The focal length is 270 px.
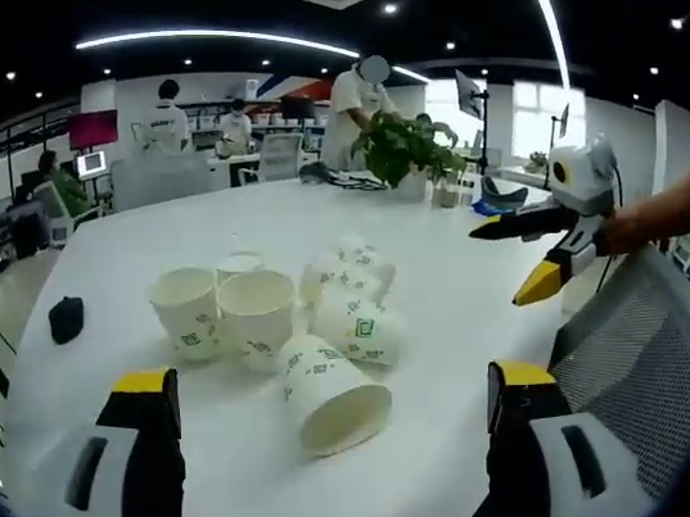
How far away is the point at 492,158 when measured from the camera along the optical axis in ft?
12.933

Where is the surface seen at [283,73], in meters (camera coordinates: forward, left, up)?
(4.891, 1.323, 4.069)

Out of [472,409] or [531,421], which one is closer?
[531,421]

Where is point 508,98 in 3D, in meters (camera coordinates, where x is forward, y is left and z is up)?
(3.977, -3.301, 3.093)

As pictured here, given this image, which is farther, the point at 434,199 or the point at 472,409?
the point at 434,199

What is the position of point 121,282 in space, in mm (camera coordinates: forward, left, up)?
(360, 392, -50)

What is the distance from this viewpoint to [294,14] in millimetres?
2711

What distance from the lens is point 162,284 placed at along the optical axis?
8.85 inches

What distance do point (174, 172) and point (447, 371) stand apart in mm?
1117

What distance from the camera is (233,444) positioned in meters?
0.167

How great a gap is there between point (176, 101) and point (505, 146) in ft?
20.090

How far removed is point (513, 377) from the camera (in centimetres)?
7.8

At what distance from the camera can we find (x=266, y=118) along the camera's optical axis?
4.846 m

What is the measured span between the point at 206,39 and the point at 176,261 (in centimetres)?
461.0

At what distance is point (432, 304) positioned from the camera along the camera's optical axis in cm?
35.7

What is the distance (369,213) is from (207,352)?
598 mm

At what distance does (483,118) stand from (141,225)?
2550 mm

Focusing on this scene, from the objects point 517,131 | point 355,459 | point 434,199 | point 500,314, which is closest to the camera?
point 355,459

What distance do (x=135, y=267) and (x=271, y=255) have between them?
11.02 inches

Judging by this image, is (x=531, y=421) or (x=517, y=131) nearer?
(x=531, y=421)

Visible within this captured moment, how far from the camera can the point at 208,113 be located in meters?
4.008

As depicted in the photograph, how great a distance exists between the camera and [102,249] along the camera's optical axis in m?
0.470

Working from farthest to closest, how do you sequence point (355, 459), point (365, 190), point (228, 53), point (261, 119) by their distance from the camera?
1. point (261, 119)
2. point (228, 53)
3. point (365, 190)
4. point (355, 459)
